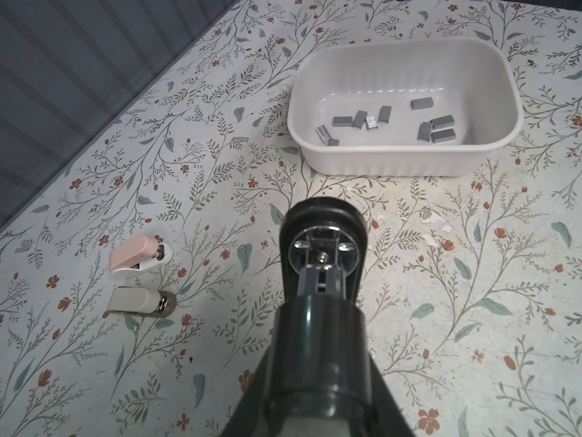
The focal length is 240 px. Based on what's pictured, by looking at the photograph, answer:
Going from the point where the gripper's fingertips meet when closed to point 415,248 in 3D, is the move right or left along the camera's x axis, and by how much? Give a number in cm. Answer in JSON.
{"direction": "right", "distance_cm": 13.0}

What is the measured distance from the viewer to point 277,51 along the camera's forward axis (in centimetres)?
45.1

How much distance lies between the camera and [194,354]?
271 mm

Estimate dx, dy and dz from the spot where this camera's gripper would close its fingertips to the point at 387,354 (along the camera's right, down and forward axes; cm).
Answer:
(8.5, 7.1, 13.3)

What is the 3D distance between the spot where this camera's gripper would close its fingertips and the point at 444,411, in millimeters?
195

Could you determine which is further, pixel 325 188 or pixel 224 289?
pixel 325 188

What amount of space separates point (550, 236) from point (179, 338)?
408mm

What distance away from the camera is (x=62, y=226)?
388 millimetres

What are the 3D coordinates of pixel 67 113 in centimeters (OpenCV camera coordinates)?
(-36.9, -16.3, 44.7)

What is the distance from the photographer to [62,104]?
1.437 feet

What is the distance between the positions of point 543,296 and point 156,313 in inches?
15.71

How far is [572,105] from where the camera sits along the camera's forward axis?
0.280 meters

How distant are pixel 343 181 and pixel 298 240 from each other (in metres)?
0.230

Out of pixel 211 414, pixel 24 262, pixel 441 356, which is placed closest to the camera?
pixel 441 356

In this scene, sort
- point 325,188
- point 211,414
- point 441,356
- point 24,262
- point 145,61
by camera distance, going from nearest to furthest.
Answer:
point 441,356 < point 211,414 < point 325,188 < point 24,262 < point 145,61

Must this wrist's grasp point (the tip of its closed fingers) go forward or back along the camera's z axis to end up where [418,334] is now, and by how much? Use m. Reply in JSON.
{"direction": "forward", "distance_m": 0.133}

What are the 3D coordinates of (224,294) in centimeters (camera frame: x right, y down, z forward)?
(-7.4, 8.1, 29.0)

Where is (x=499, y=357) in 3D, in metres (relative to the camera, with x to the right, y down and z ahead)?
(0.189, 0.117, 0.204)

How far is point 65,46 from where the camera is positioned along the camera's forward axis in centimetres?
41.2

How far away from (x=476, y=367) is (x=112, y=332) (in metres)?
0.383

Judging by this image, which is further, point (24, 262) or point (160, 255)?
point (24, 262)

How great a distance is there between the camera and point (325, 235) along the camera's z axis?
0.096 m

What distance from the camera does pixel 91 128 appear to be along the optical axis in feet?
1.582

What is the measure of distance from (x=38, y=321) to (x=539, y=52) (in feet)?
2.467

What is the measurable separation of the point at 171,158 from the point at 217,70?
186mm

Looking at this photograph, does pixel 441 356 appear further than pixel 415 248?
No

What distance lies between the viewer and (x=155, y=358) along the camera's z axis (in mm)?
279
